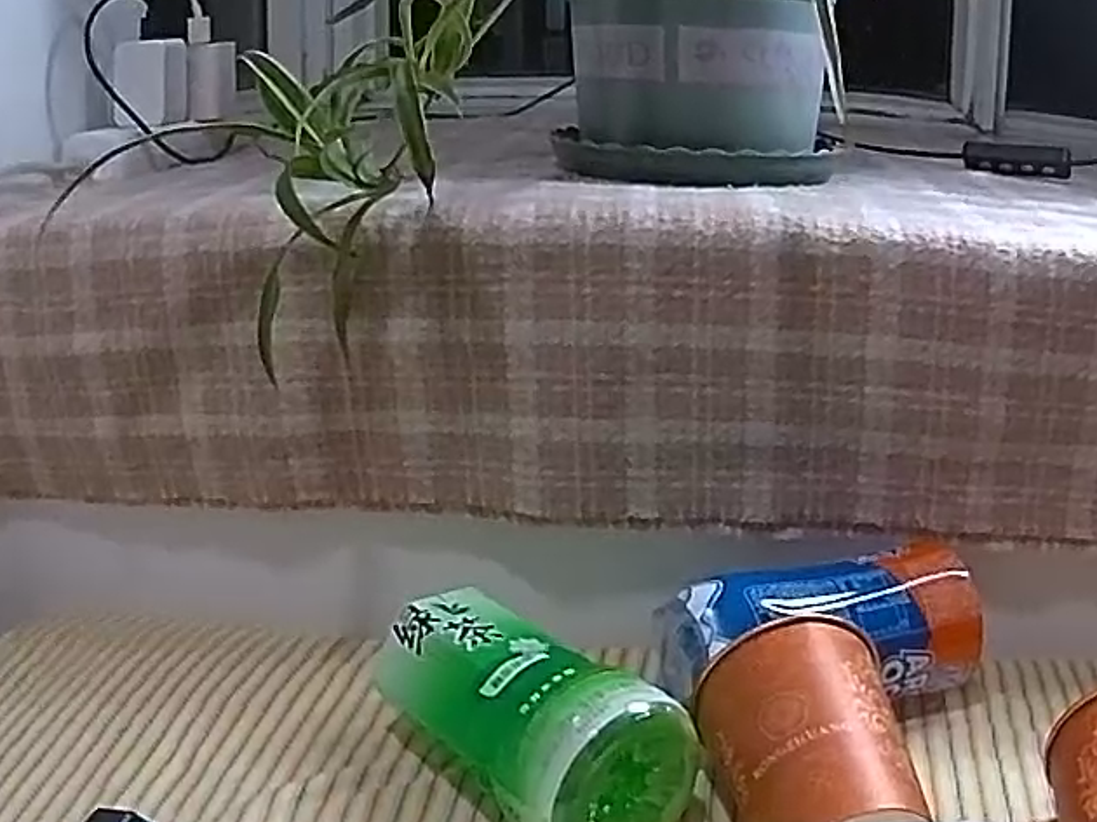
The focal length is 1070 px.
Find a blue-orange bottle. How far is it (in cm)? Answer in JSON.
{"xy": [843, 610], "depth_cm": 40.7}
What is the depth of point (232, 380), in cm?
44.7
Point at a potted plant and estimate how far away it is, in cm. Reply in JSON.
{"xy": [688, 0], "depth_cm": 45.8}
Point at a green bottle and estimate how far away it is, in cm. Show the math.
Position in the image: (547, 732)
Opposite edges: (489, 801), (582, 654)
Size in the image = √((582 − 489)² + (801 − 654)²) = 174 px
Actual size ≈ 5.9 cm
Distance = focal length × actual size ÷ size in the image = 1070 × 5.9 ÷ 174 = 36.3 cm
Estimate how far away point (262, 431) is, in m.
0.455
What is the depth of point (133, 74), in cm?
58.5
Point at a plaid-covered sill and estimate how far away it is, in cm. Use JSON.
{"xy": [773, 331], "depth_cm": 42.5}
